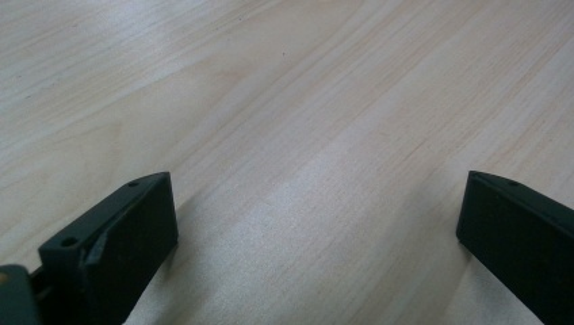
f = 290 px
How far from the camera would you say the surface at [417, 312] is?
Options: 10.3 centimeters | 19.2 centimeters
10.3 centimeters
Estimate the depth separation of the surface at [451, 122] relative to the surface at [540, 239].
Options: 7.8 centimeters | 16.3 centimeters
7.8 centimeters
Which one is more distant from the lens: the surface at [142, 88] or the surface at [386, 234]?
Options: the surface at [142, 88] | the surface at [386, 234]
the surface at [142, 88]
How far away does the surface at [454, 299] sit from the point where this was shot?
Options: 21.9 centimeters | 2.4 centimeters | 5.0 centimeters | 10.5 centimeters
10.5 centimeters
